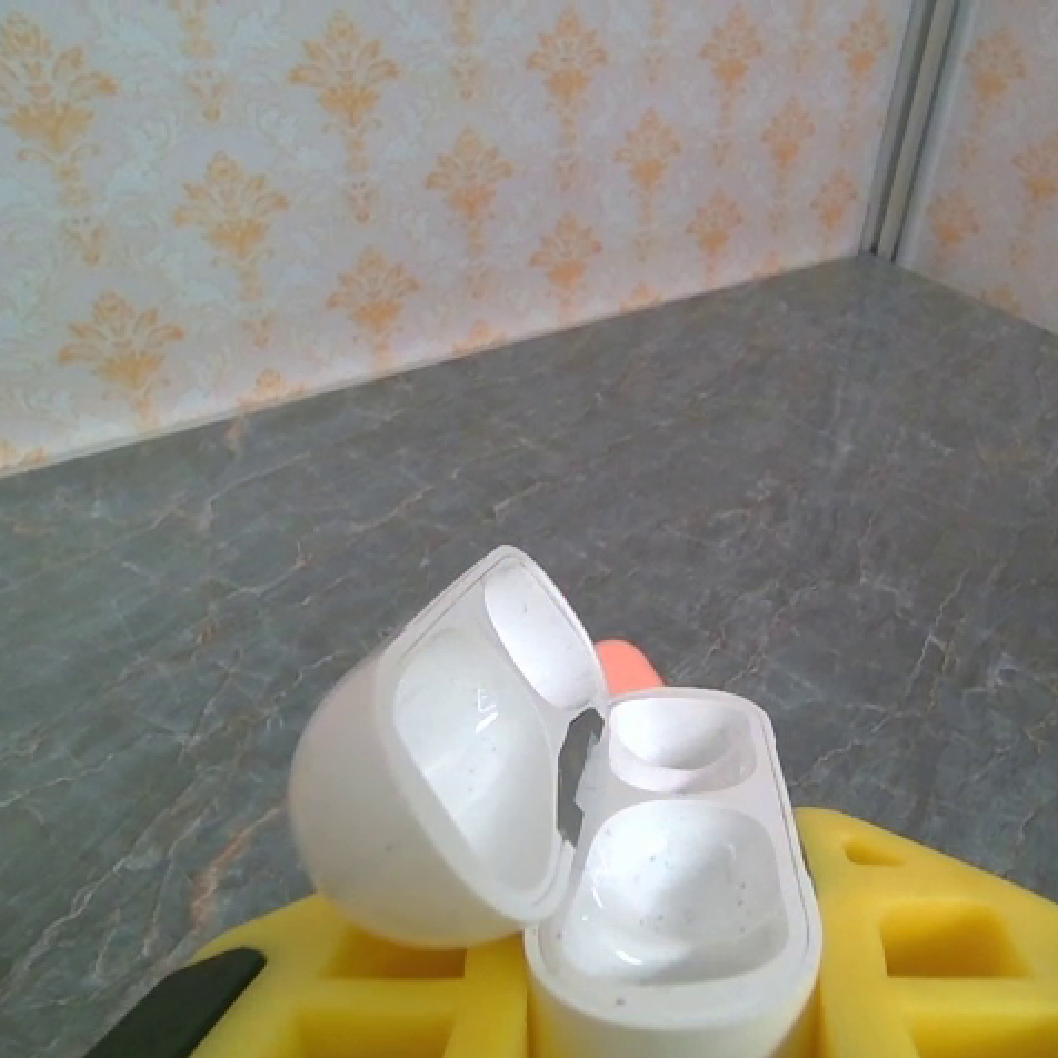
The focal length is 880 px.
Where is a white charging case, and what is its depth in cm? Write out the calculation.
Pixel: (478, 799)
Endpoints: (358, 667), (808, 1004)
Size in pixels = √((808 - 358)² + (1004 - 667)²) = 562 px
Actual size ≈ 3.9 cm
Depth = focal length · actual size / size in pixels = 880 · 3.9 / 562 = 6.1 cm
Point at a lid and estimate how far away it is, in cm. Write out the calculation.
Pixel: (487, 699)
Endpoints: (384, 647), (568, 873)
Size in pixels = √((568 - 384)² + (873 - 647)²) = 291 px
Actual size ≈ 2.2 cm
Depth = focal length · actual size / size in pixels = 880 · 2.2 / 291 = 6.7 cm
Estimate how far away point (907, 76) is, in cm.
72.9
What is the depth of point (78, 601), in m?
0.363
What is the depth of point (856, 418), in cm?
53.8
